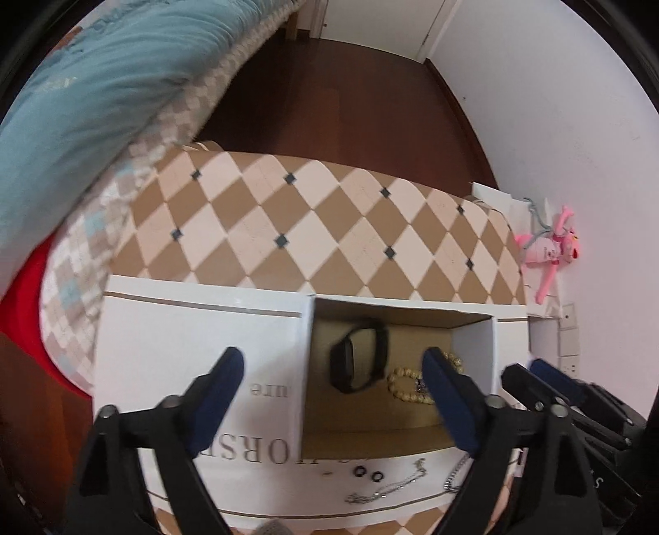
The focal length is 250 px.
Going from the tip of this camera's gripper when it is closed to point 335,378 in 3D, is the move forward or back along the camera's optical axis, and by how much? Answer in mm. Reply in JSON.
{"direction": "forward", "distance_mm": 93}

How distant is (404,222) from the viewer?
30.0cm

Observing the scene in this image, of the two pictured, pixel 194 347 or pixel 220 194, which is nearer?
pixel 194 347

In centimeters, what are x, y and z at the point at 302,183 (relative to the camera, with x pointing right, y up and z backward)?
(-3.5, 11.6, -28.8)

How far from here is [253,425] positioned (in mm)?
204

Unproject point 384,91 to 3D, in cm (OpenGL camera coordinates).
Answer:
(30.7, 107.1, -112.4)

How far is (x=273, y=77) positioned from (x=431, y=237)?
1.32 m

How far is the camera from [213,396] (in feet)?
0.26

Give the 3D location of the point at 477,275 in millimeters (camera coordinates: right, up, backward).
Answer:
(198, 6, -302)

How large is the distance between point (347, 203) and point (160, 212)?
0.752 ft

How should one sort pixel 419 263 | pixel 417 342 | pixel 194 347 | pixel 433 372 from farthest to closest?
pixel 419 263 → pixel 417 342 → pixel 194 347 → pixel 433 372

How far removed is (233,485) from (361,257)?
0.28 meters

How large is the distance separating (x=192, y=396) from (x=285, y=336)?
6.49 inches

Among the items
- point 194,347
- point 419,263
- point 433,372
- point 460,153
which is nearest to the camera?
point 433,372

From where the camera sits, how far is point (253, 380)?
217 mm

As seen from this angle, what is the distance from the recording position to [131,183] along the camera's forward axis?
0.795 ft

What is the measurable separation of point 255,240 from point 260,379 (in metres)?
0.14

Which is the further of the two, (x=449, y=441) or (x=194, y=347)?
(x=194, y=347)

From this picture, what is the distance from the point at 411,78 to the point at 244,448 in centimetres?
199.4

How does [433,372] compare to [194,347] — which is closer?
[433,372]

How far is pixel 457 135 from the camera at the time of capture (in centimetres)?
113.3

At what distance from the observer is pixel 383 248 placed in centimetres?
28.3

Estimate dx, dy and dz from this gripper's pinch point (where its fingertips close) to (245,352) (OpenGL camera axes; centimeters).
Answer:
(-8.1, -3.4, -9.4)

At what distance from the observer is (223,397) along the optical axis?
0.09 meters

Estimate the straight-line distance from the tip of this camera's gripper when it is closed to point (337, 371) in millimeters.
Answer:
104

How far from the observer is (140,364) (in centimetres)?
19.5

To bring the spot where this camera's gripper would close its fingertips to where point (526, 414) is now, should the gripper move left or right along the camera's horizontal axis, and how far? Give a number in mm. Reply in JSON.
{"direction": "right", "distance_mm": 69}
